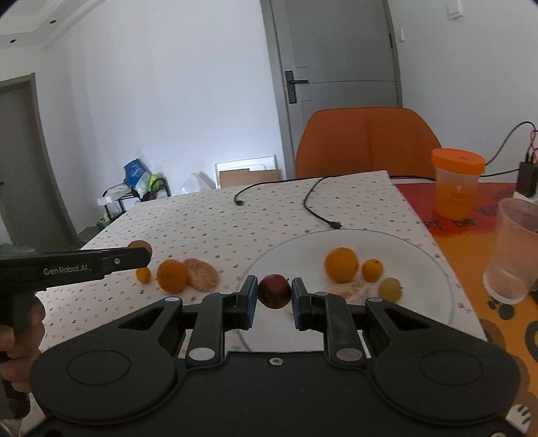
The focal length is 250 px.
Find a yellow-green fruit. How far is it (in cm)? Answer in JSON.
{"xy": [390, 288], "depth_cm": 22.6}
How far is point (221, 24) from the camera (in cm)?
136.5
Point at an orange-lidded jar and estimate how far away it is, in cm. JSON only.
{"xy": [456, 183], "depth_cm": 33.3}
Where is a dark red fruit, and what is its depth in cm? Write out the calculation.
Pixel: (274, 291)
Endpoints: (274, 274), (274, 309)
Apparent span = 309 − 274 = 35 px
True span ≈ 1.9 cm
Depth = focal length × true span / apparent span = 250 × 1.9 / 35 = 13.6 cm
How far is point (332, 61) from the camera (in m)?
1.44
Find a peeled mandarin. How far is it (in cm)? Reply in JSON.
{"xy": [202, 274], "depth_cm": 31.2}
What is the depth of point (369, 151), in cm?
75.4
